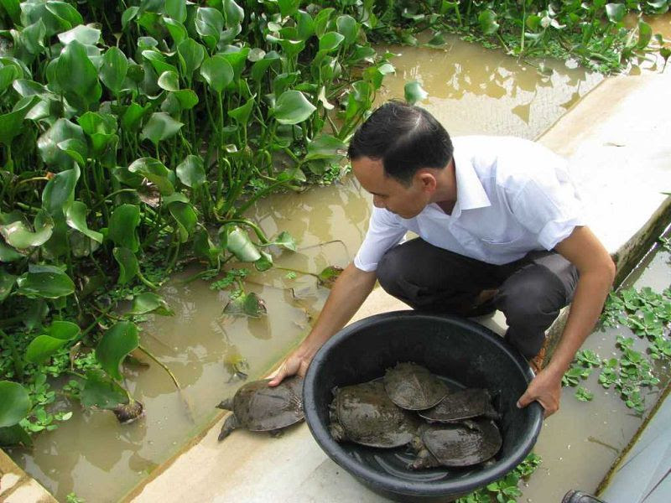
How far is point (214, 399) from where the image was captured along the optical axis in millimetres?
2338

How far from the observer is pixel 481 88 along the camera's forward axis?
4.07 metres

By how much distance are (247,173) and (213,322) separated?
0.69m

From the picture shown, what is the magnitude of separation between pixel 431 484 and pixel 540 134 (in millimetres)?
2445

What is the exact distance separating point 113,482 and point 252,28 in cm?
235

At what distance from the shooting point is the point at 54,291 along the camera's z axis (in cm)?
212

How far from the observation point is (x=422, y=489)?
60.6 inches

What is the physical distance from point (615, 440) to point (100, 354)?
1679 millimetres

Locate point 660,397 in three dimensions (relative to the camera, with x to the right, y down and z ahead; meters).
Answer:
(1.13, 0.51, 2.30)

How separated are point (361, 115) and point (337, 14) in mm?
907

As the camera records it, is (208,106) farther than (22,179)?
Yes

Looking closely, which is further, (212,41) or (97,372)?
(212,41)

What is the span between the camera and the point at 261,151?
296cm

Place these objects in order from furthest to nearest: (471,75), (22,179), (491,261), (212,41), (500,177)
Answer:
(471,75)
(212,41)
(22,179)
(491,261)
(500,177)

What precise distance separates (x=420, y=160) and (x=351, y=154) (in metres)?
0.17

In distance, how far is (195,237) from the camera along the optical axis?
2.64 meters

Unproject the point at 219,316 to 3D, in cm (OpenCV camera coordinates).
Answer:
(-46, 26, 262)

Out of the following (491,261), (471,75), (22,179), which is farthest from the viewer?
(471,75)

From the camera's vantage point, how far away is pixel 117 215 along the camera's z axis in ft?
7.31

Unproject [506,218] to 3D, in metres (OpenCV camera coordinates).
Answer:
(0.45, -0.09, 1.77)

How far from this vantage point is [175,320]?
259 centimetres

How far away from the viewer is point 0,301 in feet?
7.22

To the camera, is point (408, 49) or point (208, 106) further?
point (408, 49)
